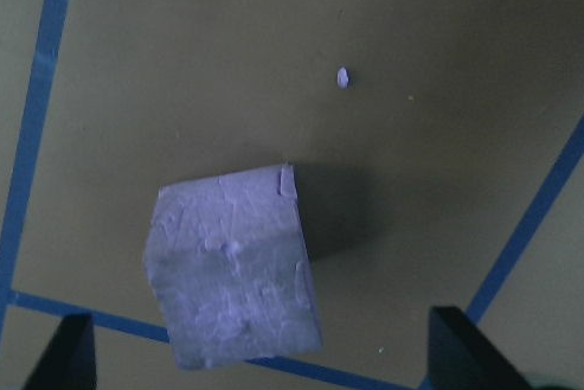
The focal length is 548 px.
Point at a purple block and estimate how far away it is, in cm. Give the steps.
Position in the image: (237, 267)
Edges: (212, 176), (243, 360)
Span in pixels = √((243 - 212)² + (360 - 176)²) = 187 px
Physical span ≈ 8.1 cm
Distance from the camera = focal length × physical span / span in pixels = 548 × 8.1 / 187 = 23.7 cm
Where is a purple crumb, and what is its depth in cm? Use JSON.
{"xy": [342, 77], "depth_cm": 24.4}
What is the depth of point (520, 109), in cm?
24.7
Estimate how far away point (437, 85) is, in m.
0.24
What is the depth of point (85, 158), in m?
0.26
